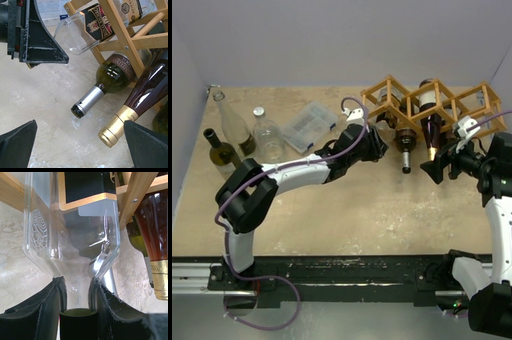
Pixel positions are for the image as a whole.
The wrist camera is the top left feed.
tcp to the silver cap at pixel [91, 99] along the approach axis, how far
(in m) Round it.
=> 0.12m.
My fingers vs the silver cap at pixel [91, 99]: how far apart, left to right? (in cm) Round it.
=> Right by 2cm.
